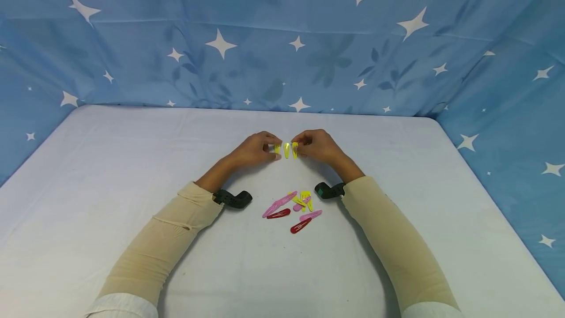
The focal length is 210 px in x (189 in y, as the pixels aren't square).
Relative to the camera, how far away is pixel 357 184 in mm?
359

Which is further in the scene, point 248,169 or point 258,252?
point 248,169

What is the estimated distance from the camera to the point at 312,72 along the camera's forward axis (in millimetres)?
482

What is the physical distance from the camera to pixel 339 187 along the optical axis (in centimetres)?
39.7

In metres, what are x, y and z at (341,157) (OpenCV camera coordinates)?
(0.122, -0.003, 0.403)

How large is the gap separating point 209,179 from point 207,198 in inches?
1.53

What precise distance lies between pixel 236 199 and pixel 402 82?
50.6cm

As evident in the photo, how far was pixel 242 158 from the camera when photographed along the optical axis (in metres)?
0.404

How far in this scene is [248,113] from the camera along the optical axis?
0.597m

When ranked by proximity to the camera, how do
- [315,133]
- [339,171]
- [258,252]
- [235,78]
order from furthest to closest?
[235,78]
[315,133]
[339,171]
[258,252]

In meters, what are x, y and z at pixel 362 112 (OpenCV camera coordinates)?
(0.243, -0.150, 0.606)

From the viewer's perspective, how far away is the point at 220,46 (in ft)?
1.430

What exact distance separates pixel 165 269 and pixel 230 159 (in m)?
0.214

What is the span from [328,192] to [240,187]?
18.0 centimetres

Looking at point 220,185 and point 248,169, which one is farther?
point 248,169

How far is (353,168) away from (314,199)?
106mm

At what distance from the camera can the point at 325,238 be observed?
1.242 ft

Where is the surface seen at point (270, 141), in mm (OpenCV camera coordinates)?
(-20, -44, 467)

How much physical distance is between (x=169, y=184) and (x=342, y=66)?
474mm

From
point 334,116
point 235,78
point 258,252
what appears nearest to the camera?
point 258,252

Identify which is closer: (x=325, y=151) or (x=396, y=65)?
(x=325, y=151)

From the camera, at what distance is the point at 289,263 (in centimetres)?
34.6

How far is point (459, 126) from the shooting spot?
21.41 inches
